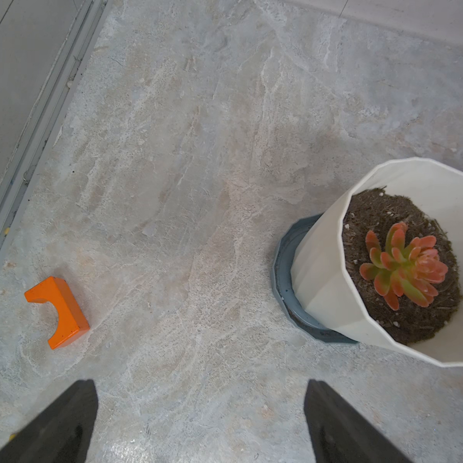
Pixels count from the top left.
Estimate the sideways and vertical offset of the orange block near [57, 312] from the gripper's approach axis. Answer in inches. 5.5 in left, 3.1 in down
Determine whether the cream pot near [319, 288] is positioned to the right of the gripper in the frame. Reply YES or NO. YES
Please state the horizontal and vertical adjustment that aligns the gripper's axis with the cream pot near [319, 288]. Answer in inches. 3.8 in right, 1.5 in down
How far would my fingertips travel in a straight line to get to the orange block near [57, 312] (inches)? 8.2 in
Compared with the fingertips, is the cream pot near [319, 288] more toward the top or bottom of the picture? top
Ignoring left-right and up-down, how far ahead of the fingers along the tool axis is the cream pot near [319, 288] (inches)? 4.3 in
